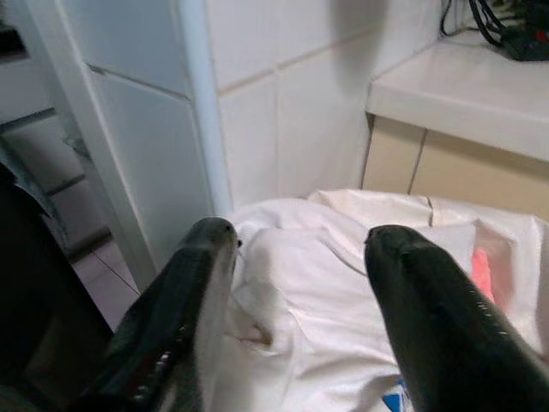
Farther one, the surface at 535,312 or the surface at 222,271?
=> the surface at 535,312
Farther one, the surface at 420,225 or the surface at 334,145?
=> the surface at 334,145
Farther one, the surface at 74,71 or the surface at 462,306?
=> the surface at 74,71
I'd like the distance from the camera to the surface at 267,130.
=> 9.8 inches
